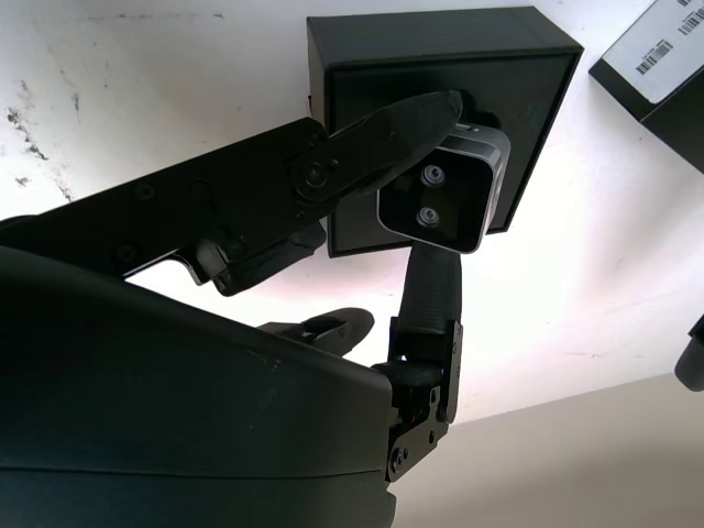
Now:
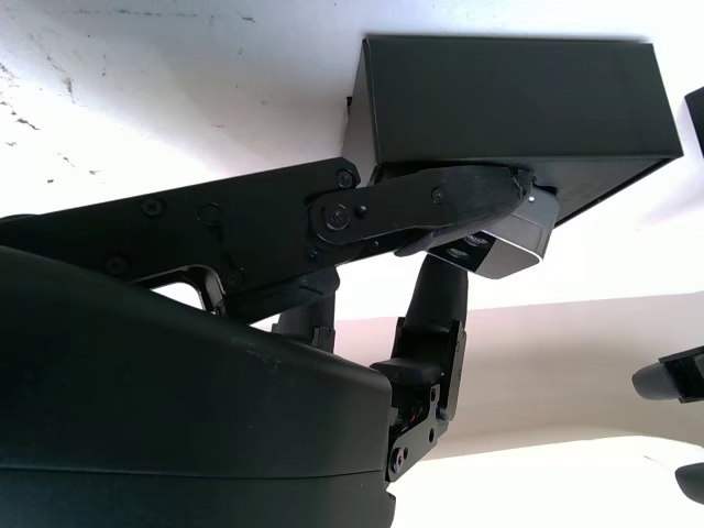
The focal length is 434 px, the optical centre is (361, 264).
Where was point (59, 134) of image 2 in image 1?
[65, 163]
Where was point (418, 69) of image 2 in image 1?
[355, 32]
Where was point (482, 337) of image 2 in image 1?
[516, 454]
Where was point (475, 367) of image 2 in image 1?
[518, 492]
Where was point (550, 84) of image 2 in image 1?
[462, 30]
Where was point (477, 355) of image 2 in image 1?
[517, 477]
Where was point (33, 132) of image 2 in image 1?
[42, 162]
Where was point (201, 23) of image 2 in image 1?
[182, 23]
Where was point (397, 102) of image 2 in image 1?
[341, 48]
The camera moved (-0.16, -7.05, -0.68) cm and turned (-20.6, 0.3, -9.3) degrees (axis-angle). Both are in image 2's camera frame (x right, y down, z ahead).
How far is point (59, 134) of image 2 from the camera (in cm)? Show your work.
Match in image 1: (65, 163)
Lens distortion: small
Without the rotation = (65, 163) rotated by (20.6, -0.3, 9.3) degrees = (41, -87)
Parallax in y = -87 - 134 = -221 px
Pixels from centre = -87 - 264 = -351 px
Depth = (focal length * move down - pixels from centre * move ahead) / parallax = (434 * (-7.05) - (-351) * (-0.68)) / (-221) = (-3059.7 - 238.68) / (-221) = -3298.38 / (-221) = 14.9 cm
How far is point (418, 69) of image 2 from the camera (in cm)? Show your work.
Match in image 1: (355, 32)
Lens distortion: small
Without the rotation = (355, 32) rotated by (20.6, -0.3, 9.3) degrees = (416, -227)
Parallax in y = -227 - 69 = -296 px
Pixels from centre = -227 - 264 = -491 px
Depth = (focal length * move down - pixels from centre * move ahead) / parallax = (434 * (-7.05) - (-491) * (-0.68)) / (-296) = (-3059.7 - 333.88) / (-296) = -3393.58 / (-296) = 11.5 cm
